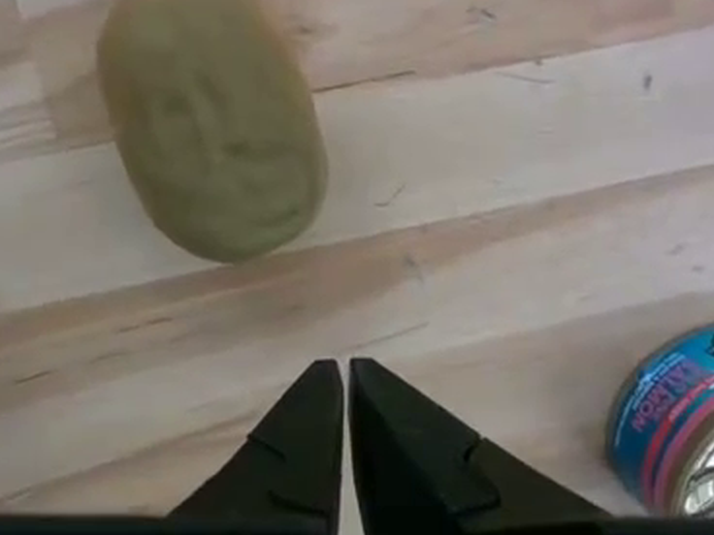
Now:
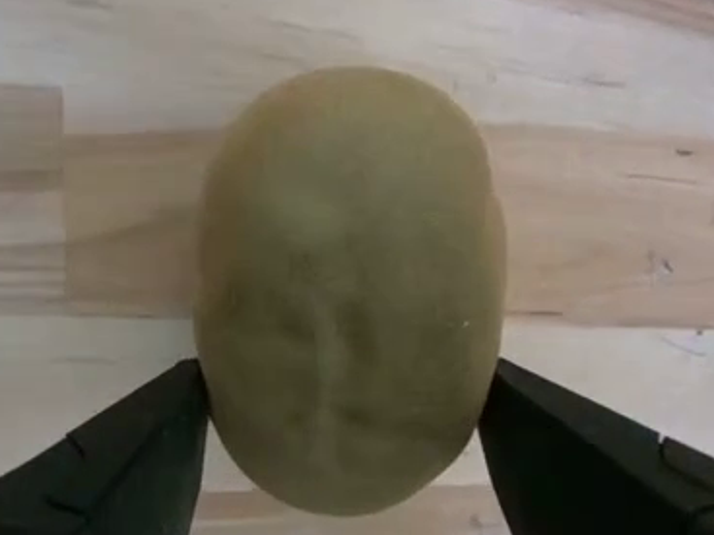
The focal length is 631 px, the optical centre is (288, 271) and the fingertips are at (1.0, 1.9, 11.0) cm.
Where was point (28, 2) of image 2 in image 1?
out of view
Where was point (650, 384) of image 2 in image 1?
[513, 116]
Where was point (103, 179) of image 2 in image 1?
[56, 45]
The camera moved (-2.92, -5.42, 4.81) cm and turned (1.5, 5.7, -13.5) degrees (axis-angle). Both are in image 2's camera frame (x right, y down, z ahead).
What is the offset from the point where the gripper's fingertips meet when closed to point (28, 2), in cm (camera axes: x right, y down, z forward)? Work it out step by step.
Match in image 1: out of view, so can't triangulate
Depth by eye ≈ 10.2 cm
Right of the camera = (x - centre x) × depth / focal length = (28 - 288) × 10.2 / 631 = -4.2 cm
Down from the camera = (y - centre y) × depth / focal length = (2 - 271) × 10.2 / 631 = -4.3 cm
From the fingertips = (right, down, depth) - fingertips = (-4.2, -4.3, 10.2) - (1.0, 1.9, 11.0) = (-5.2, -6.2, -0.8) cm
Between the fingers? no
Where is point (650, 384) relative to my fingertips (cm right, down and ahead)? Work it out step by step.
Match in image 1: (513, 116)
Lens distortion: small
With the camera's turn undone = (513, 116) rotated by (-1.5, -5.7, 13.5) degrees = (471, 185)
Parallax in y = 185 - 384 = -199 px
Pixels from centre = 185 - 271 = -86 px
Depth = (focal length × move down - pixels from centre × move ahead) / parallax = (631 × (-5.42) - (-86) × 4.81) / (-199) = (-3420.02 - (-413.66)) / (-199) = -3006.36 / (-199) = 15.1 cm
Right of the camera = (x - centre x) × depth / focal length = (650 - 288) × 15.1 / 631 = 8.7 cm
Down from the camera = (y - centre y) × depth / focal length = (384 - 271) × 15.1 / 631 = 2.7 cm
From the fingertips = (right, down, depth) - fingertips = (8.7, 2.7, 15.1) - (1.0, 1.9, 11.0) = (7.7, 0.8, 4.1) cm
Between the fingers? no
